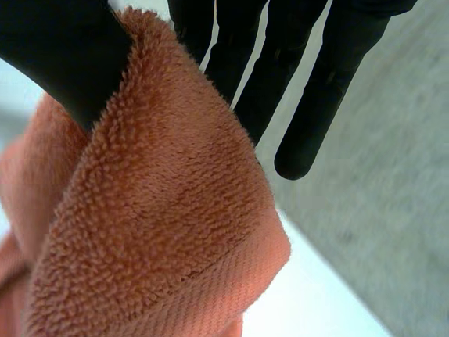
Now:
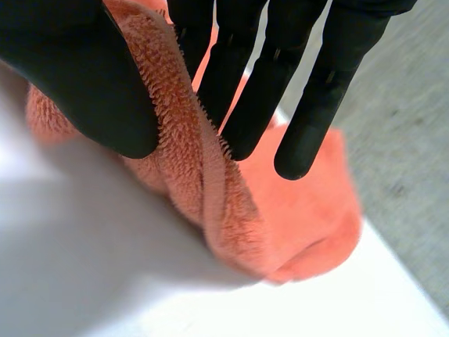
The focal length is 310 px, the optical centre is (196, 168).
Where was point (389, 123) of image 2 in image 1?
[333, 181]
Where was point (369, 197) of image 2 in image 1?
[327, 244]
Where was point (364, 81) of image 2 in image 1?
hidden
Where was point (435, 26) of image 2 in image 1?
[353, 103]
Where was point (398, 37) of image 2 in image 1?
hidden
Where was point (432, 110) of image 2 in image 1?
[363, 168]
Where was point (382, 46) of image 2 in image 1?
hidden
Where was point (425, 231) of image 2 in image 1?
[374, 270]
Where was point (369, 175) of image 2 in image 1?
[324, 225]
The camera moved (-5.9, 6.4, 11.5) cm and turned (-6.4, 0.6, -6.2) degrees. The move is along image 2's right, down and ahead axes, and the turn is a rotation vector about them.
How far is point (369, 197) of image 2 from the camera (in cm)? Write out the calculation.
Match in image 1: (327, 244)
Lens distortion: small
Corrected for the turn = (327, 244) rotated by (6.4, -0.6, 6.2) degrees = (313, 221)
Shift in x = 313 − 369 = -56 px
Pixels from centre = 313 − 196 = 117 px
Depth = (focal length × move right − pixels from centre × move ahead) ÷ shift = (310 × (-5.9) − 117 × 11.5) ÷ (-56) = (-1829 − 1345.5) ÷ (-56) = -3174.5 ÷ (-56) = 56.7 cm
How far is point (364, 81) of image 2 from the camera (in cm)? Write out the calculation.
Match in image 1: hidden, so can't triangulate
Depth by eye ≈ 56.4 cm
